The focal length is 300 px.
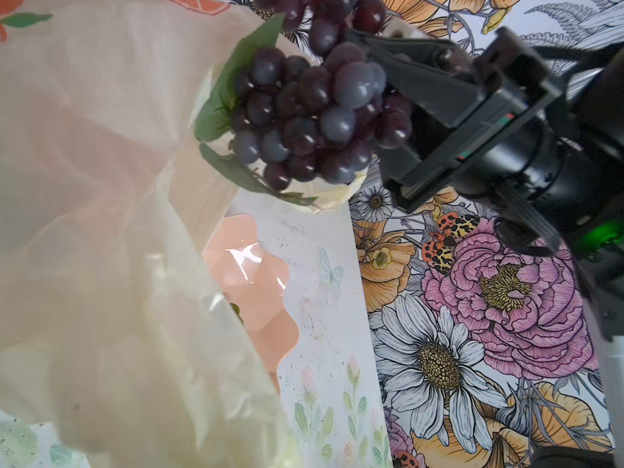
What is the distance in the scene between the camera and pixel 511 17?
617mm

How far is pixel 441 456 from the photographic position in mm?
772

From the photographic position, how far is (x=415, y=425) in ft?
2.66

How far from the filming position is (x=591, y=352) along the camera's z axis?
69.4 cm

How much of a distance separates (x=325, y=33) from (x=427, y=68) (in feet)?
0.19

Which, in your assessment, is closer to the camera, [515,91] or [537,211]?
[515,91]

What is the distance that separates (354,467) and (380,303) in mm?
409

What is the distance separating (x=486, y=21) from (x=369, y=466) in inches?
32.63

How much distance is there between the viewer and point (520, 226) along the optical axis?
0.826 feet

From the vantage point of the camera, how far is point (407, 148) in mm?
199

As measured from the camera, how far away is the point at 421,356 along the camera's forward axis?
0.84 meters

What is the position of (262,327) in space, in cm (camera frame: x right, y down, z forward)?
(-7.8, 13.1, 45.2)

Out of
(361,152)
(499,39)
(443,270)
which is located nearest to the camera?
(361,152)

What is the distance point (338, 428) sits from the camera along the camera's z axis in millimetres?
603

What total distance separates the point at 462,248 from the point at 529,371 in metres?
0.28

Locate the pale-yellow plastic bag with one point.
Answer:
(45, 211)

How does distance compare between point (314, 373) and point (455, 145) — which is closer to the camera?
point (455, 145)

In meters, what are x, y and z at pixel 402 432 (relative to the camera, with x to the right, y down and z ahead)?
(0.220, 0.470, 0.821)
